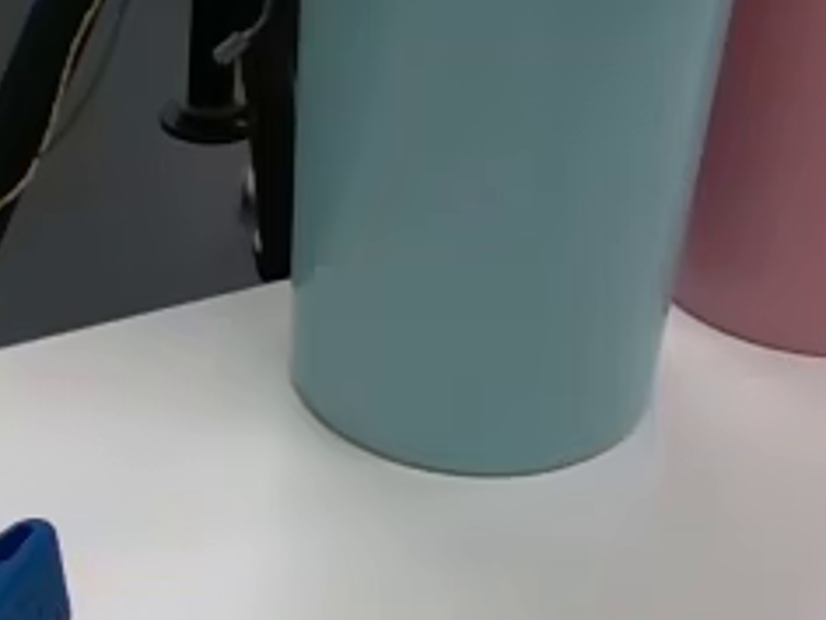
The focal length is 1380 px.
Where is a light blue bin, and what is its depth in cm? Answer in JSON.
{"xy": [505, 64], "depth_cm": 43.2}
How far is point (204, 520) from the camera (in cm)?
46.9
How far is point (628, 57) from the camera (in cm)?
44.2
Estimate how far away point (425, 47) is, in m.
0.43
